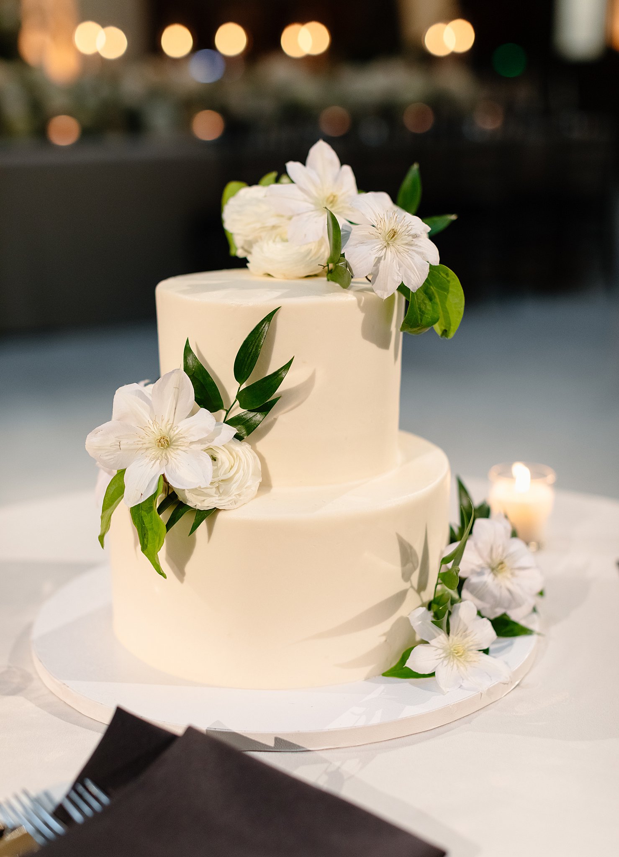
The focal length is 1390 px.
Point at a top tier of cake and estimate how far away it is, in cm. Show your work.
Position in the image: (319, 375)
Endpoints: (182, 276), (396, 444)
Span in pixels = sqrt((396 - 182)**2 + (444 - 276)**2) = 272 px
Actual span ~ 16.4 cm
Distance from the camera = focal length * actual span / span in pixels = 1390 * 16.4 / 272 = 83.8 cm
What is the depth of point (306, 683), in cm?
83.8
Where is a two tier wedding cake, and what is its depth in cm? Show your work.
Position in the image: (284, 445)
Endpoints: (232, 686), (331, 150)
Span in pixels = sqrt((331 - 232)**2 + (686 - 150)**2) = 545 px
Actual span ~ 32.6 cm
Distance from the camera = focal length * actual span / span in pixels = 1390 * 32.6 / 545 = 83.1 cm
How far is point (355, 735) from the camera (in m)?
0.790
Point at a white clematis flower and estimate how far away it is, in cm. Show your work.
Position in the image: (157, 436)
Endpoints: (93, 457), (232, 426)
Span in pixels = sqrt((232 - 93)**2 + (457 - 426)**2) = 142 px
Actual span ~ 8.0 cm
Distance from the camera = focal length * actual span / span in pixels = 1390 * 8.0 / 142 = 78.3 cm
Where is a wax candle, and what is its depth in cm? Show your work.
Position in the image: (524, 497)
Endpoints: (512, 465), (540, 546)
Span in pixels = sqrt((540 - 512)**2 + (546 - 465)**2) = 86 px
Actual span ~ 6.7 cm
Distance from the camera = focal length * actual span / span in pixels = 1390 * 6.7 / 86 = 108.3 cm
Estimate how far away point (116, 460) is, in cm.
78.5
